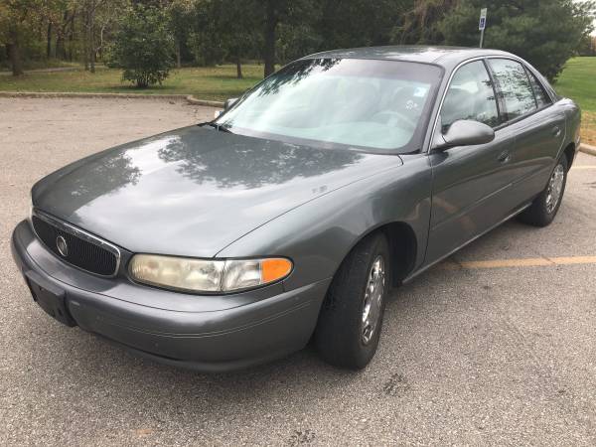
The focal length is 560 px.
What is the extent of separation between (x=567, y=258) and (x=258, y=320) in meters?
3.16

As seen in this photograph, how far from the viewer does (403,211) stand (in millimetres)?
2852

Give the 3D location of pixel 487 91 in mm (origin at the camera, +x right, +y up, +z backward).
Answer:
(1297, 902, -3854)

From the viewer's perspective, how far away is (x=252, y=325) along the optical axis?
7.17 ft

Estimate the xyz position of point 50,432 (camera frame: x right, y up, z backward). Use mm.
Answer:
(-1013, -854, -2297)

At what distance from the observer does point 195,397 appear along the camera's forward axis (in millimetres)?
2551

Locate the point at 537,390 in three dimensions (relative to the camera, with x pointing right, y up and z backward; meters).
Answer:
(1.15, -0.80, -2.69)

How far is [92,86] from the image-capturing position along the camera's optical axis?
19.5 m

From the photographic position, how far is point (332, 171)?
9.01 ft

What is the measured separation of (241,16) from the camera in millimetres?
15070

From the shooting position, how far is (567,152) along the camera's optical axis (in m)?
5.20

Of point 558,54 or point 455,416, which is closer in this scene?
point 455,416

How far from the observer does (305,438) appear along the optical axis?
231cm

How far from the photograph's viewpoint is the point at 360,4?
53.5 ft

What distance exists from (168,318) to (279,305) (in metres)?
0.44

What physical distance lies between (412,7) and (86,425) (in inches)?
924

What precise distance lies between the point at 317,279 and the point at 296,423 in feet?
2.05

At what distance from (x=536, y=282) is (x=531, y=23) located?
1581 centimetres

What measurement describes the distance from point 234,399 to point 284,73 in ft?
7.96

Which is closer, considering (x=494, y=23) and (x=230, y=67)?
(x=494, y=23)

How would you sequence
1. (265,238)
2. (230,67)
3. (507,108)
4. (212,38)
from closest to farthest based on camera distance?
(265,238), (507,108), (212,38), (230,67)

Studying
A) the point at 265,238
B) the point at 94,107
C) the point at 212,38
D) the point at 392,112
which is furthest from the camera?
the point at 212,38

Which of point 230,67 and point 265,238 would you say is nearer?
point 265,238
